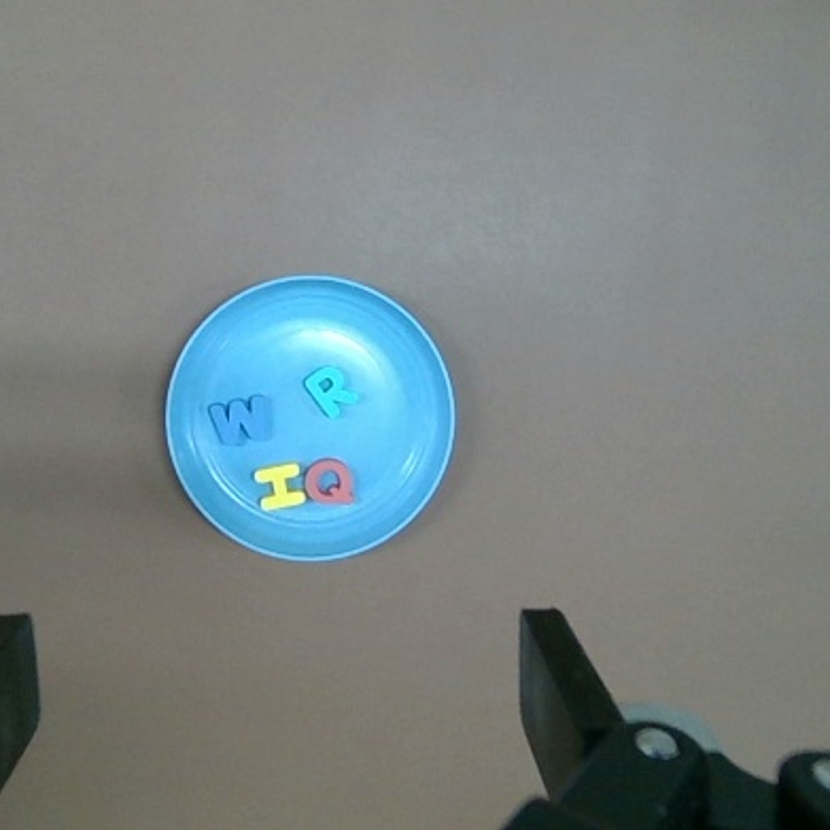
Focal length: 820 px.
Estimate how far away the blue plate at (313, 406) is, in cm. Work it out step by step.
Physical size ≈ 19.7 cm
Edges: (166, 418), (453, 418)
Apparent size = 453 - 166 = 287 px
Depth = focal length * physical size / apparent size = 820 * 19.7 / 287 = 56.3 cm
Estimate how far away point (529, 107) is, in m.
0.58
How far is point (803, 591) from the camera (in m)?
0.60
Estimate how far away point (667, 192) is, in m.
0.59
